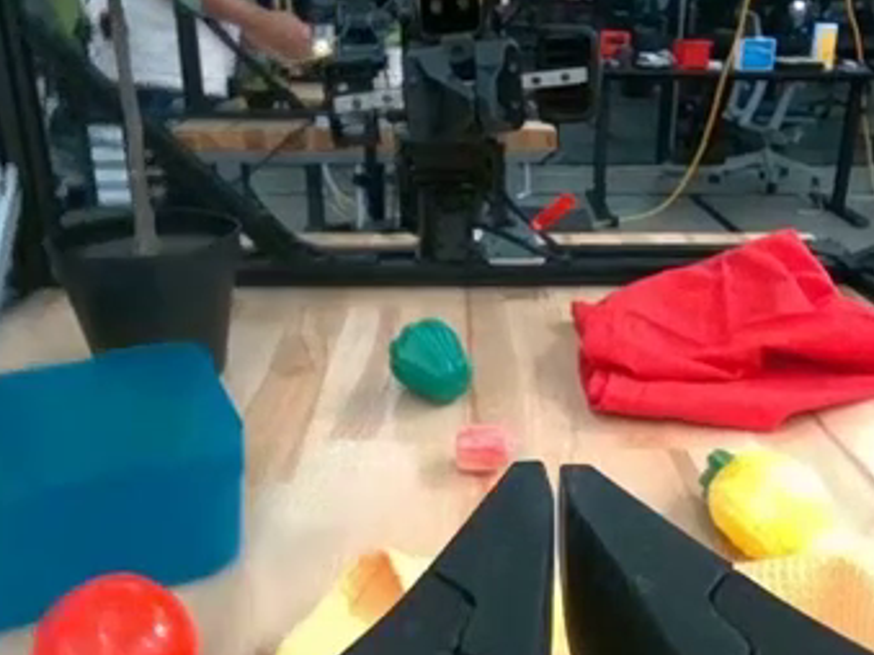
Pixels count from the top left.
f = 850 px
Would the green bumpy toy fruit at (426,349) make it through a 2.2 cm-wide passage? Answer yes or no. No
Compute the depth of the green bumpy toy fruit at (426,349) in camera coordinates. 523 mm
